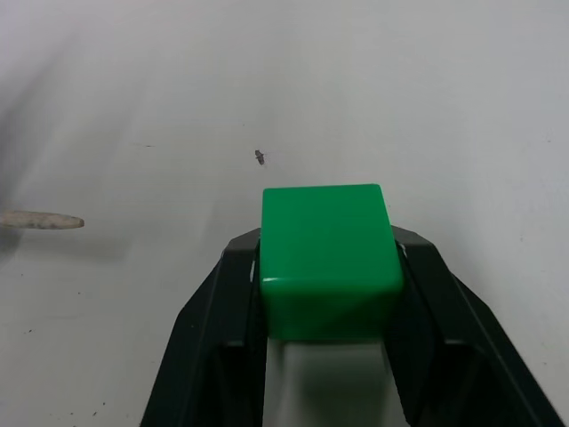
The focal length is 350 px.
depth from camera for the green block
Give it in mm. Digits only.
67
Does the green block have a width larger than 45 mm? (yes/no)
No
